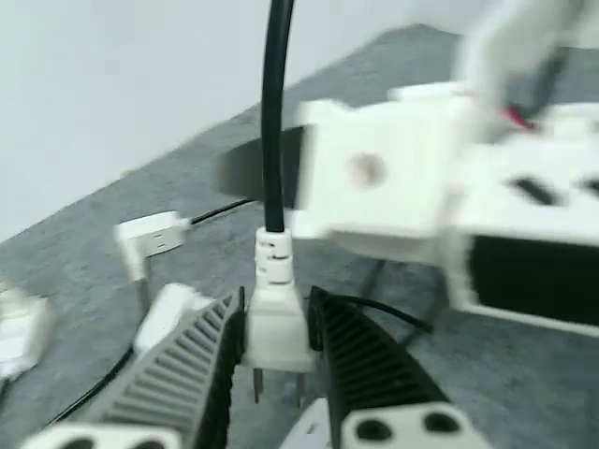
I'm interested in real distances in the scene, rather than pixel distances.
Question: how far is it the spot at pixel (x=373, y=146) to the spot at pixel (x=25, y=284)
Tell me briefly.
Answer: Just about 14.2 inches.

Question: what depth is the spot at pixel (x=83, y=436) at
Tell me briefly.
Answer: Estimated at 2.8 inches.

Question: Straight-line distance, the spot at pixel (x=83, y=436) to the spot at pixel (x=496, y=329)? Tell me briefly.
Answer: About 9.9 inches, straight-line.

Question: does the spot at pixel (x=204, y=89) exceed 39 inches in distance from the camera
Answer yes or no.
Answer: No

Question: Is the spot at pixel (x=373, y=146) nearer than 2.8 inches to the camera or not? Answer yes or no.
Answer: No

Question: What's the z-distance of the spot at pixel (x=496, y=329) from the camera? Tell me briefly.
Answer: Its depth is about 10.3 inches.

